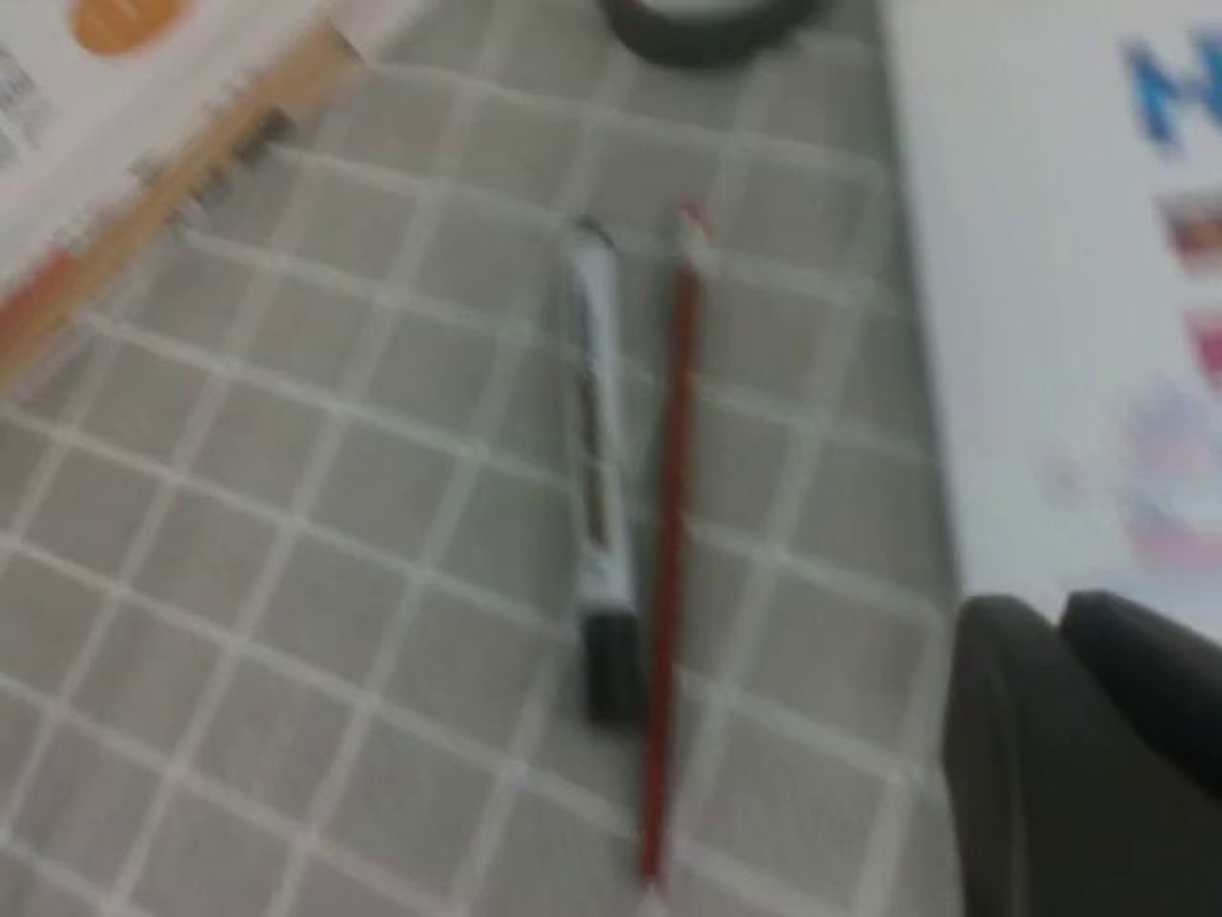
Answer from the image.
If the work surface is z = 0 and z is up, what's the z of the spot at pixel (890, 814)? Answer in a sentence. It's 0.0 cm up.
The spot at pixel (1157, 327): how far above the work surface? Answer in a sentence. It's 1.7 cm up.
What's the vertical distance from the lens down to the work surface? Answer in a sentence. The camera is at 30.9 cm.
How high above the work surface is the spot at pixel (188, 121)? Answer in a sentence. Its height is 2.5 cm.
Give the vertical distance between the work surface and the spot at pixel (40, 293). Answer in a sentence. Its height is 1.7 cm.
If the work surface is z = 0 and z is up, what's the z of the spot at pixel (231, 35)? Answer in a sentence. Its height is 3.6 cm.
